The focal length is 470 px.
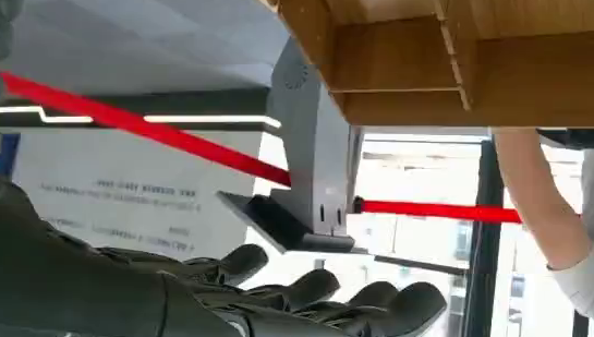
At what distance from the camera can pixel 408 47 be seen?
318mm

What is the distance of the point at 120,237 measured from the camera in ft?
12.57

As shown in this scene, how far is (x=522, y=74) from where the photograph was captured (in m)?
0.29

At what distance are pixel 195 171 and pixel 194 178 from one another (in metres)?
0.05

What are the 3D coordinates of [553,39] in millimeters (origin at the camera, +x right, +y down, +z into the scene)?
(162, -81, 289)

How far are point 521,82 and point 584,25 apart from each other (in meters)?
0.05

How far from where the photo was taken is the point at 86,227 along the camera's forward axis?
398.8cm

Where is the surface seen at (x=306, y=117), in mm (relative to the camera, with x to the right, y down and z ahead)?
(31, -151, 1401)

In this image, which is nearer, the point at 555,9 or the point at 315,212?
the point at 555,9

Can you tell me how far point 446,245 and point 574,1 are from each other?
340.5 cm

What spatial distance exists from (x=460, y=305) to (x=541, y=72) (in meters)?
3.32

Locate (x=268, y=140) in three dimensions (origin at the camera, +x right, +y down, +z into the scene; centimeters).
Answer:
(-19.9, -20.4, 343.7)

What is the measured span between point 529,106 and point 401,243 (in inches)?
136.89

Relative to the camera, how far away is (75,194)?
13.461 ft

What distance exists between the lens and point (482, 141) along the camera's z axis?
3.46 m

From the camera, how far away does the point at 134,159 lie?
153.99 inches

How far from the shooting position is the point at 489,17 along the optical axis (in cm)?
29.6

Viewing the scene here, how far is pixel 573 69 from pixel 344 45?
0.497ft

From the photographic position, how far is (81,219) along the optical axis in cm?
402.5
